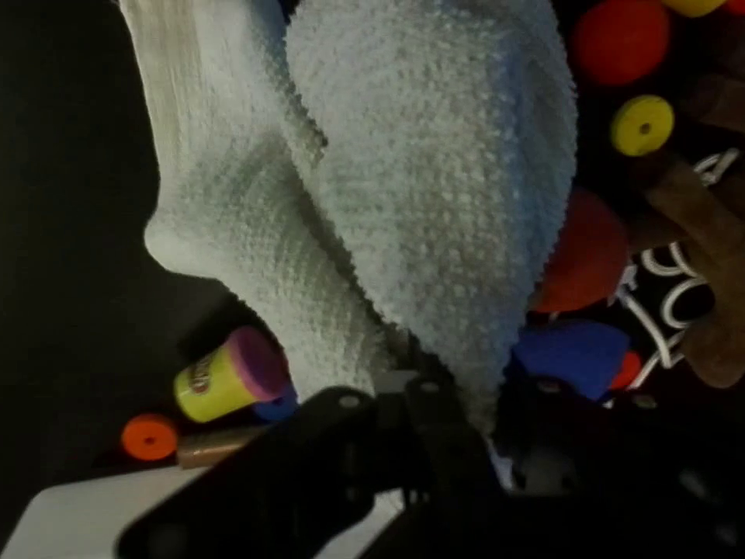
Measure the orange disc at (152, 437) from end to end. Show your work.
Actual size ≈ 3.9 cm
Edge pixels: (120, 437), (178, 437)
Apparent size = 178 - 120 = 58 px
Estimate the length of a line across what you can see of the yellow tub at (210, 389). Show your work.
Actual size ≈ 4.1 cm
Edge pixels: (220, 345), (240, 408)
Apparent size = sqrt((240 - 220)^2 + (408 - 345)^2) = 66 px
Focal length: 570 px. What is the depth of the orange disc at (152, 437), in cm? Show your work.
Distance = focal length * actual size / apparent size = 570 * 3.9 / 58 = 38.3 cm
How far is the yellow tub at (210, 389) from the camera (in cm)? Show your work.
Distance = focal length * actual size / apparent size = 570 * 4.1 / 66 = 35.4 cm
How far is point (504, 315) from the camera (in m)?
0.144
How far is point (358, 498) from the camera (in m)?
0.121
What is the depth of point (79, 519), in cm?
39.4
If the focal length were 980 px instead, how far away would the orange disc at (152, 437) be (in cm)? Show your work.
Distance = focal length * actual size / apparent size = 980 * 3.9 / 58 = 65.9 cm
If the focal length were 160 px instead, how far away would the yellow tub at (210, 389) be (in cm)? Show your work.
Distance = focal length * actual size / apparent size = 160 * 4.1 / 66 = 9.9 cm
